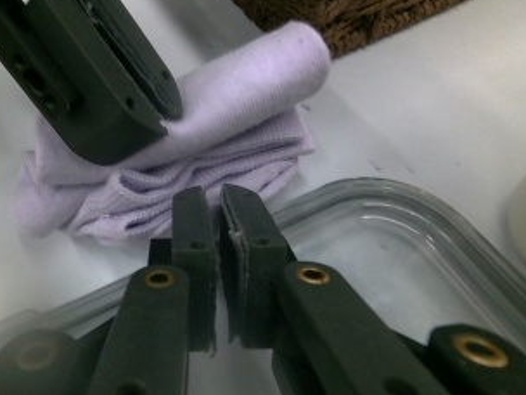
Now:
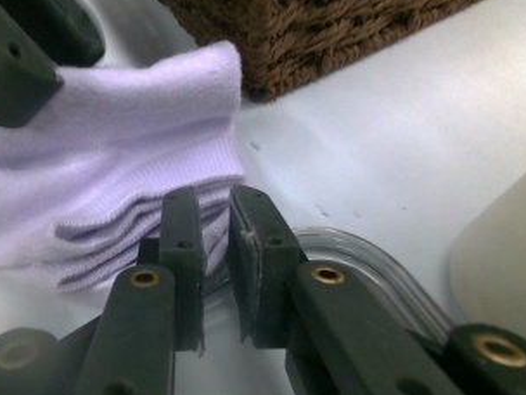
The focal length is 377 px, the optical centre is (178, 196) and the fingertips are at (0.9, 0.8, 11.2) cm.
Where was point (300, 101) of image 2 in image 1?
[349, 65]
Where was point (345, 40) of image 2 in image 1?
[396, 5]
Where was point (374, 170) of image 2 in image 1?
[426, 129]
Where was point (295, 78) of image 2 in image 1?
[345, 43]
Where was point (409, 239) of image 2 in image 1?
[465, 191]
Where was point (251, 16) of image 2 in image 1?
out of view
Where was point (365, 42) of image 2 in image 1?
[416, 8]
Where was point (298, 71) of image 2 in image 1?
[348, 36]
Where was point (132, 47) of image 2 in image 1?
[181, 18]
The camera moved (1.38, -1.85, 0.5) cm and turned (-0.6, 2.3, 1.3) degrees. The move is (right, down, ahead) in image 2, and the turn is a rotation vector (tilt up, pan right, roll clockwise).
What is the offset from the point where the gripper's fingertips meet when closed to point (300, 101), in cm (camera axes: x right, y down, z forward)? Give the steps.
Match in image 1: (349, 65)
Lens distortion: small
With the camera's turn undone = (349, 65) rotated by (0.6, -2.3, -1.3) degrees = (329, 59)
Parallax in y = 59 - 101 = -42 px
Pixels from centre = 59 - 196 = -137 px
Depth = (focal length · move down - pixels from centre · move ahead) / parallax = (377 · (-1.85) - (-137) · 0.5) / (-42) = (-697.45 - (-68.5)) / (-42) = -628.95 / (-42) = 15.0 cm
Right of the camera = (x - centre x) · depth / focal length = (300 - 178) · 15.0 / 377 = 4.9 cm
Down from the camera = (y - centre y) · depth / focal length = (101 - 196) · 15.0 / 377 = -3.8 cm
Offset = (right, down, depth) - fingertips = (4.9, -3.8, 15.0) - (0.9, 0.8, 11.2) = (4.0, -4.6, 3.8) cm
Between the fingers? no
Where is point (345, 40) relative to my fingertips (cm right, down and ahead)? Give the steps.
Match in image 1: (396, 5)
Lens distortion: small
With the camera's turn undone = (396, 5) rotated by (0.6, -2.3, -1.3) degrees = (373, 0)
Parallax in y = 0 - 40 = -40 px
Pixels from centre = 0 - 196 = -196 px
Depth = (focal length · move down - pixels from centre · move ahead) / parallax = (377 · (-1.85) - (-196) · 0.5) / (-40) = (-697.45 - (-98)) / (-40) = -599.45 / (-40) = 15.0 cm
Right of the camera = (x - centre x) · depth / focal length = (345 - 178) · 15.0 / 377 = 6.6 cm
Down from the camera = (y - centre y) · depth / focal length = (40 - 196) · 15.0 / 377 = -6.2 cm
Offset = (right, down, depth) - fingertips = (6.6, -6.2, 15.0) - (0.9, 0.8, 11.2) = (5.7, -7.0, 3.8) cm
Between the fingers? no
